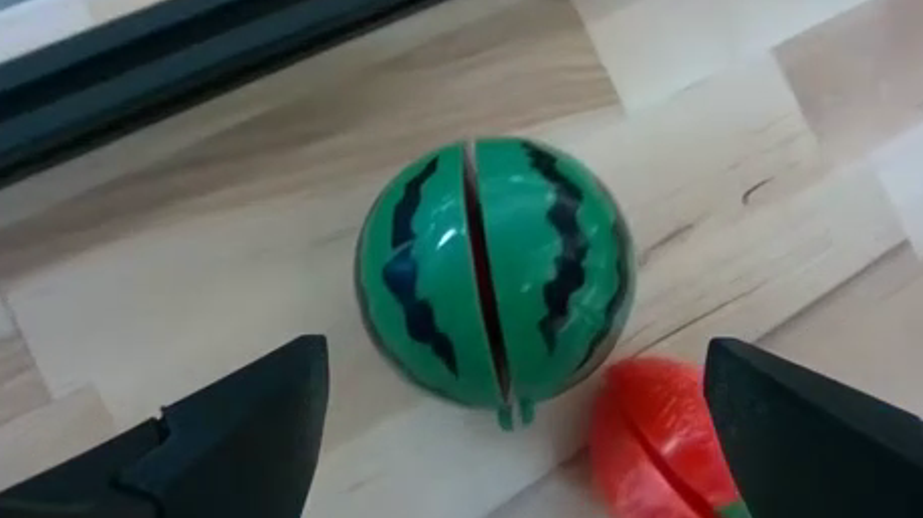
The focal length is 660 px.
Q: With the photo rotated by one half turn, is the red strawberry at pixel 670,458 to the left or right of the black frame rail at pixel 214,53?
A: left
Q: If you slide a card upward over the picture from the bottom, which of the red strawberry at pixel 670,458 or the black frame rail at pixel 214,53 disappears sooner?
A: the red strawberry
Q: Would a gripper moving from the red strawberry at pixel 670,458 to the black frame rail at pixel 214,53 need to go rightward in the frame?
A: no
